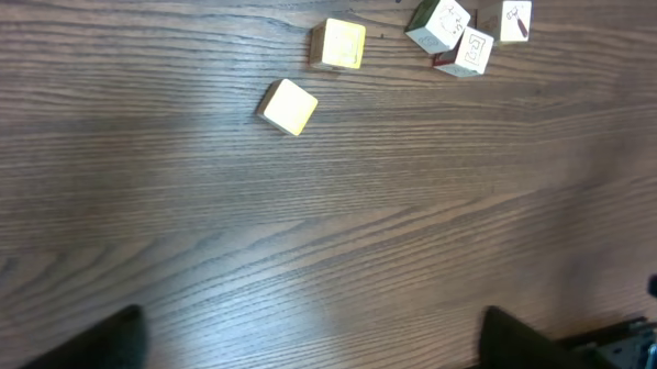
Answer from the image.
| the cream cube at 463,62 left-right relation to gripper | right |
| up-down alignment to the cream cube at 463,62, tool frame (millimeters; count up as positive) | 46 |
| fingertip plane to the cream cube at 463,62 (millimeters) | 229 |
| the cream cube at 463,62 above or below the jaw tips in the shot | above |
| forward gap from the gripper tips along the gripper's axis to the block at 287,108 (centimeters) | 18 |
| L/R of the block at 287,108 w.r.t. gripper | left |
